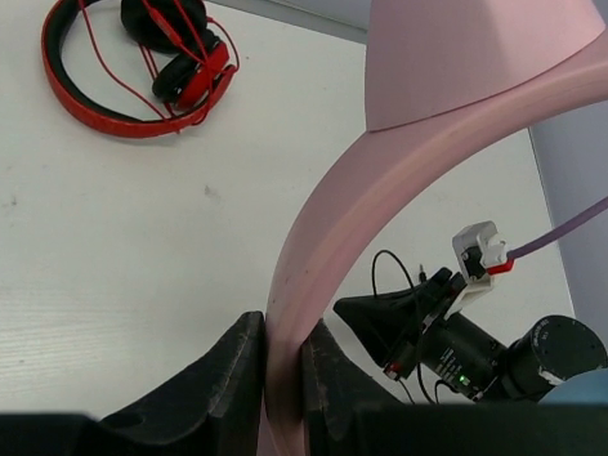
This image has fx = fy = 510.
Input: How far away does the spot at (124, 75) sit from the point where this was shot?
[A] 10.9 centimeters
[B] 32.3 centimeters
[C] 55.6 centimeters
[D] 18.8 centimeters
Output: C
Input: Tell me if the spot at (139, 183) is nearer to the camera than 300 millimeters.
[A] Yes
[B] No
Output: B
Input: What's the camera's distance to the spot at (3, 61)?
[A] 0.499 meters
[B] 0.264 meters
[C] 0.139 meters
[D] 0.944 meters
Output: A
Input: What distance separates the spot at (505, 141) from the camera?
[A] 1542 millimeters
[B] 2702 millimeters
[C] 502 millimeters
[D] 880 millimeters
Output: D
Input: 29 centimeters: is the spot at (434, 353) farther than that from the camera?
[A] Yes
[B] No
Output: A
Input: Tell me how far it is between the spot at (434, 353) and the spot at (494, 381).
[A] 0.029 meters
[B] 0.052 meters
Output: B
